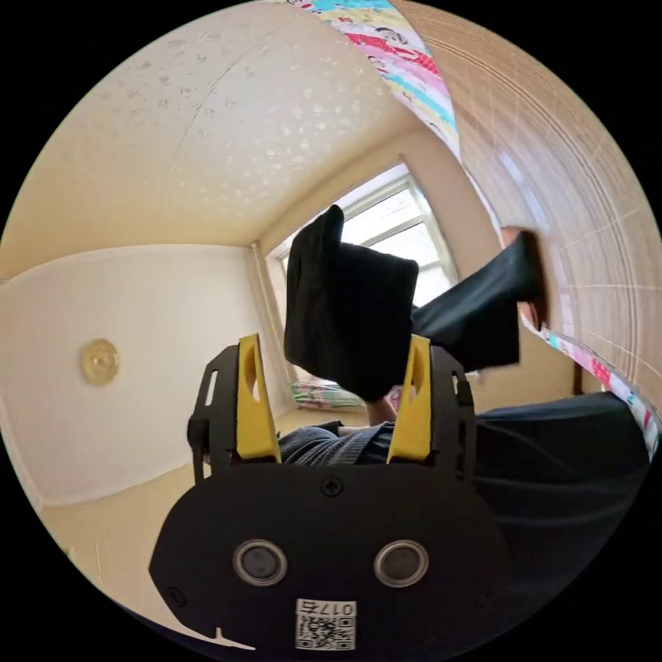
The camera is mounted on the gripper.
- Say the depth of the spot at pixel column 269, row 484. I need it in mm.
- Roughly 44 mm
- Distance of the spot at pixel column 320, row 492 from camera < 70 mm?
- Yes
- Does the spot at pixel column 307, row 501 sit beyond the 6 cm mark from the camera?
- No
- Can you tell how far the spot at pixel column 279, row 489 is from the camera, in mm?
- Roughly 43 mm
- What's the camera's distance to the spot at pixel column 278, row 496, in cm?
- Roughly 4.1 cm
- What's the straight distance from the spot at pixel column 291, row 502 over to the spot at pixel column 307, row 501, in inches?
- Roughly 0.2 in
